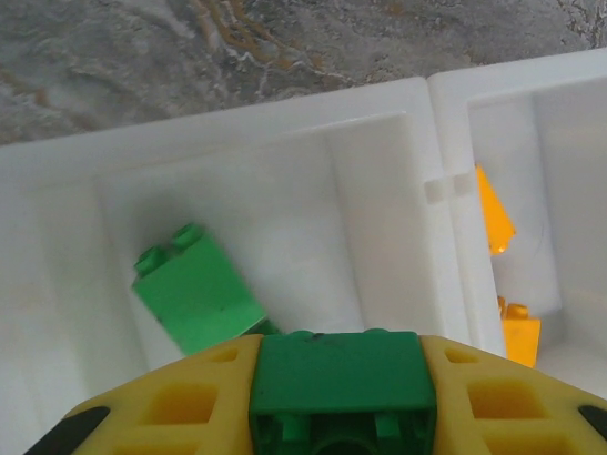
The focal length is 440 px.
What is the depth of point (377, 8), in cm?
20.7
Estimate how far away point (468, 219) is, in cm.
13.6
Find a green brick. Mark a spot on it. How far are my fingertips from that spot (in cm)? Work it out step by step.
Where the fingertips would meet: at (339, 364), depth: about 9.3 cm
Green brick: at (344, 398), depth: about 6.7 cm
Forward = object depth - fingertip depth = 6.7 - 9.3 = -2.6 cm
Right of the fingertips: about 0.0 cm
Down from the fingertips: about -0.4 cm
Straight-line distance = sqrt(forward^2 + right^2 + down^2) = sqrt((-2.6)^2 + 0.0^2 + (-0.4)^2) = 2.6 cm
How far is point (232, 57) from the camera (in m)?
0.188
